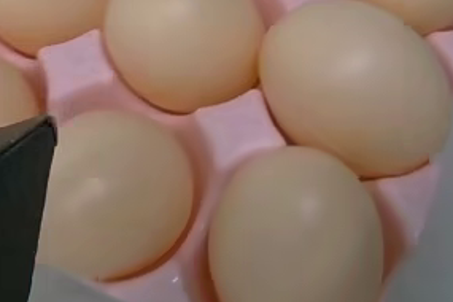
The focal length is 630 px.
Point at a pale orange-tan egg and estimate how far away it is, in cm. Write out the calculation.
Pixel: (296, 248)
Edge pixels: (207, 251), (383, 251)
Span in the image = 383 - 207 = 176 px
Real span: about 3.6 cm
Distance from the camera = focal length * real span / span in the image = 630 * 3.6 / 176 = 12.9 cm
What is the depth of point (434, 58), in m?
0.143
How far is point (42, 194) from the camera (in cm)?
10.2
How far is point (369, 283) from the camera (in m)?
0.122
